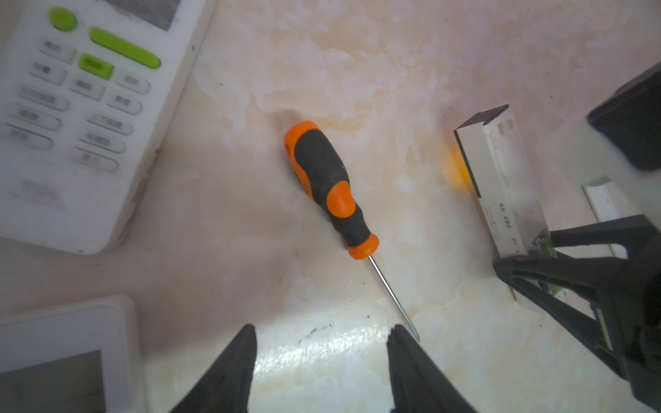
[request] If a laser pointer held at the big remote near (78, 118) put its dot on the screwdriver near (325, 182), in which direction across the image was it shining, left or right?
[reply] Right
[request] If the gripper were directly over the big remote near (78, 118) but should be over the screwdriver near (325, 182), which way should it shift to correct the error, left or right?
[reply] Right
